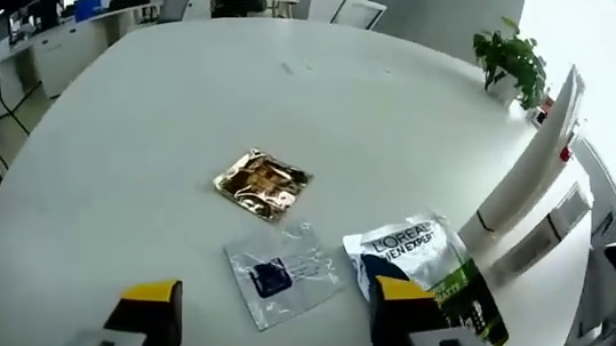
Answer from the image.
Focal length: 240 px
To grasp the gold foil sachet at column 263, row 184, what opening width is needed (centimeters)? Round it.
about 7 cm
